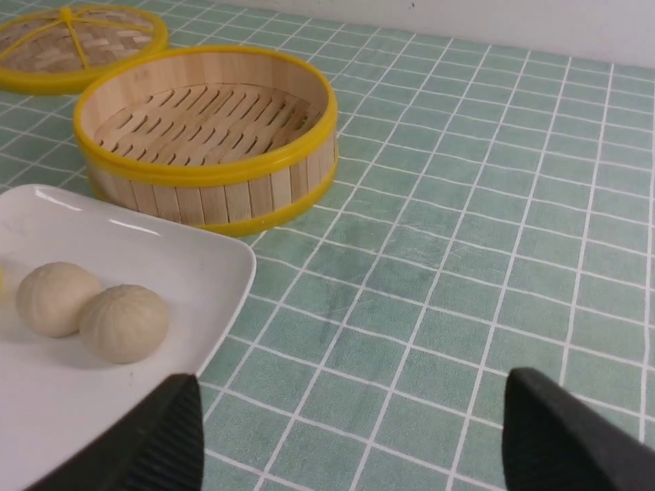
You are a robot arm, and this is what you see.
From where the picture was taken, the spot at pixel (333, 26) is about 33 in away.
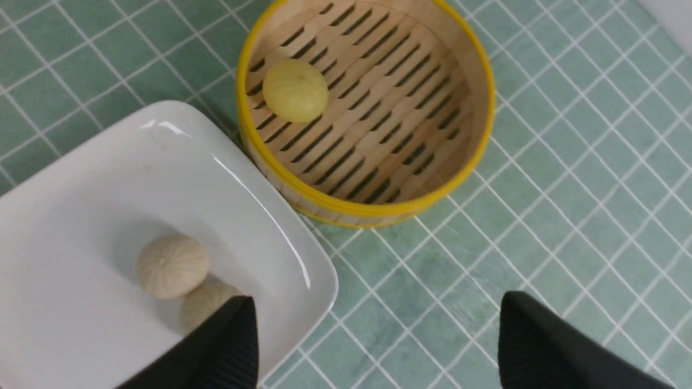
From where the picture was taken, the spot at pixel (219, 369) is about 4 in away.
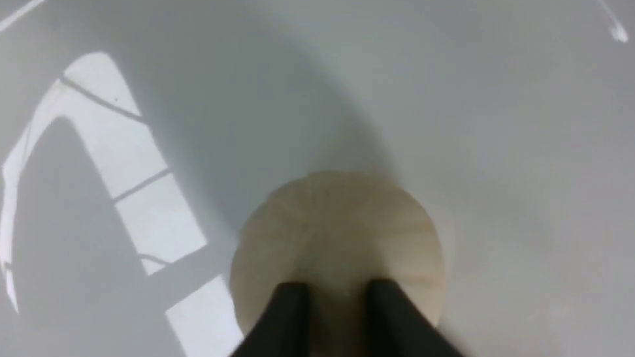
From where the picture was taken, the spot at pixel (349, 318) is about 4 in away.
